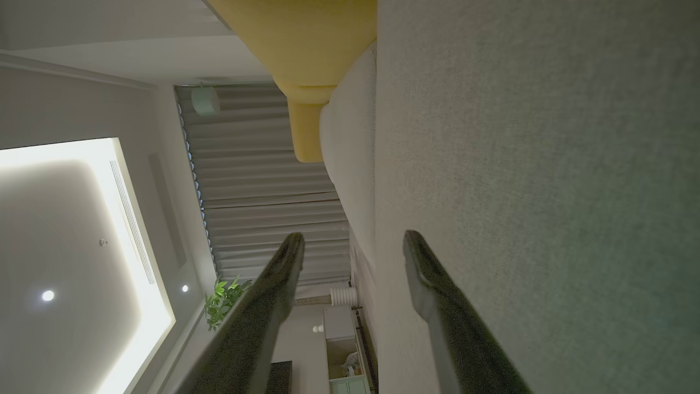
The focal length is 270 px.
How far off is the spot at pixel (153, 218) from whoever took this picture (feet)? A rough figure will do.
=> 10
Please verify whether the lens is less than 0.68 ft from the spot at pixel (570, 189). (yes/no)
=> Yes.
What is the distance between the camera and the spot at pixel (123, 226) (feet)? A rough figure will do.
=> 9
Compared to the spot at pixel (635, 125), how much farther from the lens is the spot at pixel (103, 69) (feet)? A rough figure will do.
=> 7
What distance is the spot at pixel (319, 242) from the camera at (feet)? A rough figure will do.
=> 14
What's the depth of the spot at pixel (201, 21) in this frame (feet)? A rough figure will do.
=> 5
